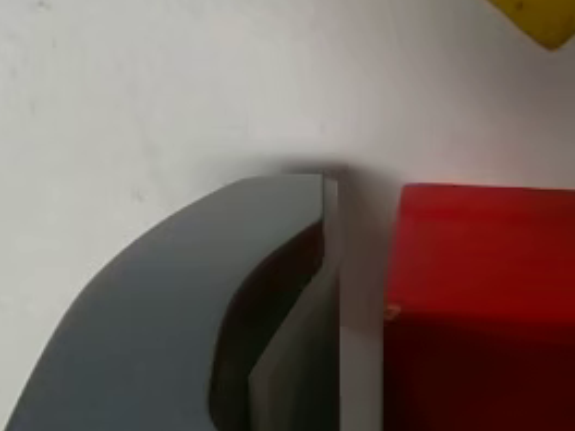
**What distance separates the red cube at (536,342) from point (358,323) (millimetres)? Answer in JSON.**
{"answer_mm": 53}

